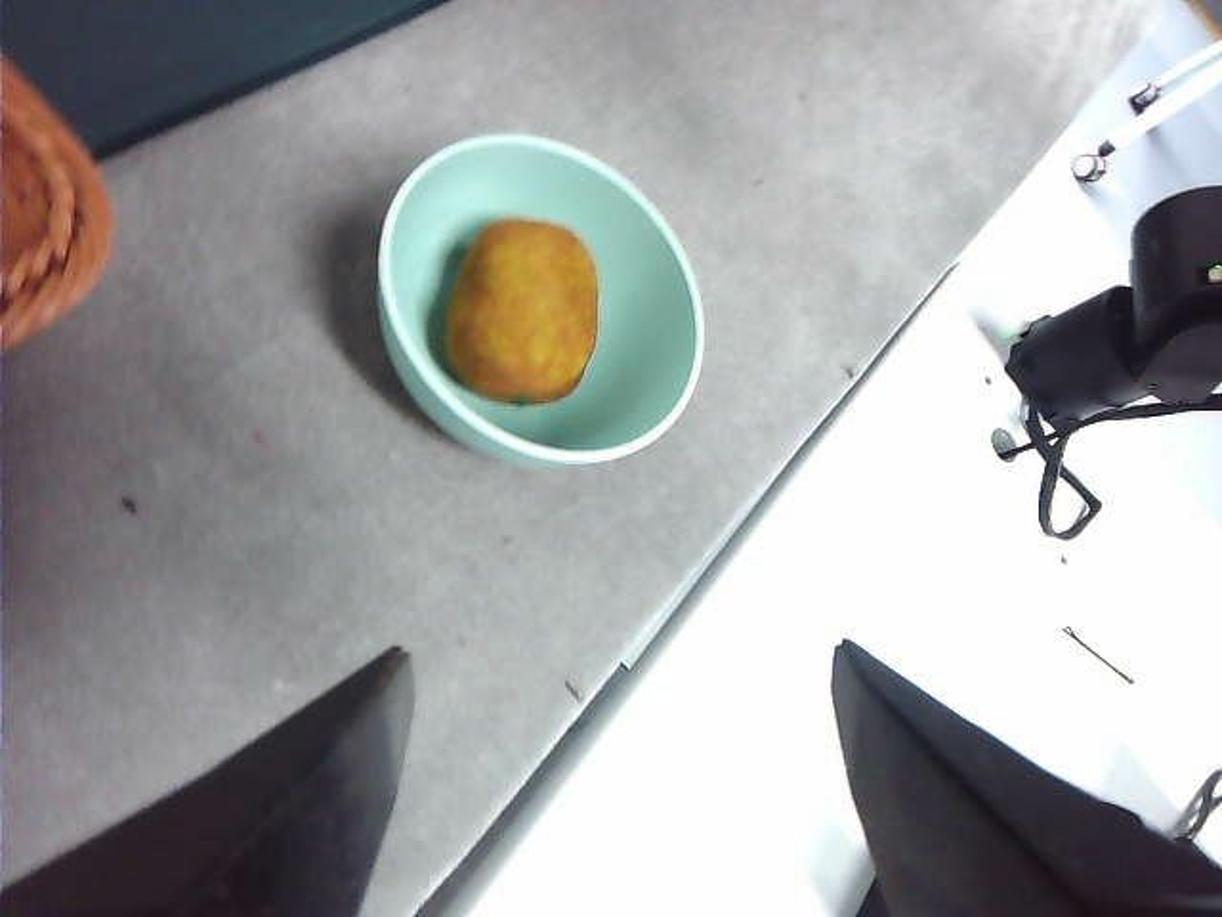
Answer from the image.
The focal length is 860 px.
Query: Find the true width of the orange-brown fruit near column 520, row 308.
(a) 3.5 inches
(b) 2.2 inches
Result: b
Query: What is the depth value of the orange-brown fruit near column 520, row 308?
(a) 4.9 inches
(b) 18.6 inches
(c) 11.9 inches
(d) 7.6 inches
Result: c
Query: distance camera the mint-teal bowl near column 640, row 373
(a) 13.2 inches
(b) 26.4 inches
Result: a
